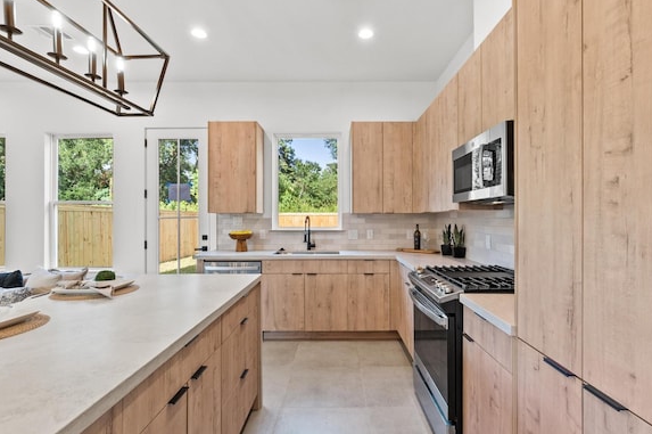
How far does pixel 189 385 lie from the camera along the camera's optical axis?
130 cm

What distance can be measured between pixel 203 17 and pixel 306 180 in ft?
6.67

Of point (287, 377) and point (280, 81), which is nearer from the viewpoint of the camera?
point (287, 377)

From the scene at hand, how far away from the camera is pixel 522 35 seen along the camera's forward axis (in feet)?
4.07

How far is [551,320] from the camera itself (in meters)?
1.08

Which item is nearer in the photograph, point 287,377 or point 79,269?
point 287,377

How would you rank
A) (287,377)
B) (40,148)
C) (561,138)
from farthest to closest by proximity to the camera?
(40,148) → (287,377) → (561,138)

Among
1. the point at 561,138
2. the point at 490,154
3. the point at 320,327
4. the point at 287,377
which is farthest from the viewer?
the point at 320,327

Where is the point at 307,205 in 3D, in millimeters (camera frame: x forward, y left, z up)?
(4362, 223, 145)

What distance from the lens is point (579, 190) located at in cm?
96

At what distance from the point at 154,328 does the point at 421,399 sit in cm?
181

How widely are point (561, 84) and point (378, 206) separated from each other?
2891mm

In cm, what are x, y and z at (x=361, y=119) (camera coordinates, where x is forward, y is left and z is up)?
(425, -44, 121)

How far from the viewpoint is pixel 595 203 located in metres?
0.90

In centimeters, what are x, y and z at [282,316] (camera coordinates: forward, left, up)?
(368, 45, -104)

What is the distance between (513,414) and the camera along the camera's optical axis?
129 cm

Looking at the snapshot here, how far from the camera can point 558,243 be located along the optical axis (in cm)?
106

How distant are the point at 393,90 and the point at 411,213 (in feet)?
5.06

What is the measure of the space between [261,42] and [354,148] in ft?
4.67

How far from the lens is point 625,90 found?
79 cm

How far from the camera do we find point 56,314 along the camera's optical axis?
146 cm

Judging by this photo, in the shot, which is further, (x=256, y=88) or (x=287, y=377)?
(x=256, y=88)

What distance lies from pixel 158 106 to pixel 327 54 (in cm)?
221
